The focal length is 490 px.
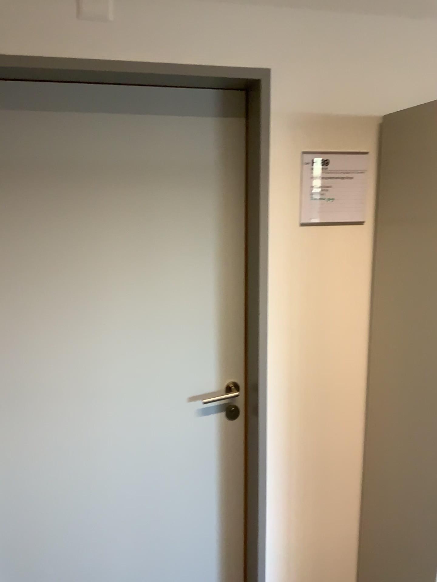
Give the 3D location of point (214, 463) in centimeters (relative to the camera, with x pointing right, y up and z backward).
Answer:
(-1, -63, -171)

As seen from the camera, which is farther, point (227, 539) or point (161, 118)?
point (227, 539)

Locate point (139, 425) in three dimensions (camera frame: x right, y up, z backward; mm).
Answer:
(-263, -469, -1623)

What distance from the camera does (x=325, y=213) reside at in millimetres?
1501

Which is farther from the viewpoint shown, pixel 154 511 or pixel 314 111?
pixel 154 511

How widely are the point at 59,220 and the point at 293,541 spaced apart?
1325mm

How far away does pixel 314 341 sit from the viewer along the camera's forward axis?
1.57 meters

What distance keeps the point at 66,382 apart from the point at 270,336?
665 mm

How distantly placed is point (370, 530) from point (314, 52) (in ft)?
5.01

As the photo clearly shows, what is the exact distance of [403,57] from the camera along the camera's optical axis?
1.47 metres

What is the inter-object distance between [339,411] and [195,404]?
0.48 meters

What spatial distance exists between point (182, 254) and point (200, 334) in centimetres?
27

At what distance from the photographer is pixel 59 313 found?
1502 millimetres

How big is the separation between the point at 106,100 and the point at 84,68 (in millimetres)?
138

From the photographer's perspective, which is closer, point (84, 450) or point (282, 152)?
point (282, 152)

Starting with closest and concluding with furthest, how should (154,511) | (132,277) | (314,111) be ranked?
(314,111)
(132,277)
(154,511)

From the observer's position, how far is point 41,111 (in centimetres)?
140

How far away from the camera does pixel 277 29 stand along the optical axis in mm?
1378

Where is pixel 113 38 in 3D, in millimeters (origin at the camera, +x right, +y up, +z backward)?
(-275, 652, -1288)

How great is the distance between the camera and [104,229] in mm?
1490

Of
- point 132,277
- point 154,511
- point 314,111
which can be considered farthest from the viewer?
point 154,511

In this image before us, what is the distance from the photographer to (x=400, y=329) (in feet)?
4.64

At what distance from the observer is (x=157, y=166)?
1494 millimetres
